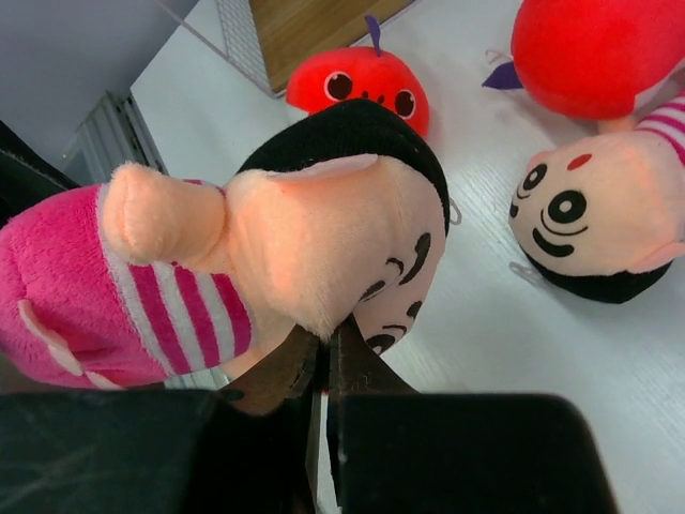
Query: Which should be considered farther from the gripper's fingertips, the pink striped animal at pixel column 597, row 208 or the round red plush at pixel column 381, row 79?
Result: round red plush
Query: Relative to the wooden board at pixel column 295, row 29, tell me if the pink striped animal at pixel column 597, row 208 is right or left in the image.
Result: right
Query: Is 25 cm forward too short, in the sense that the gripper's fingertips would stop short of the wooden board at pixel column 295, row 29?
Result: yep
Query: The wooden board at pixel column 295, row 29 doesn't move. Which direction in the frame, up or down, does the pink striped animal at pixel column 597, row 208 have to travel to reach it?
Result: up
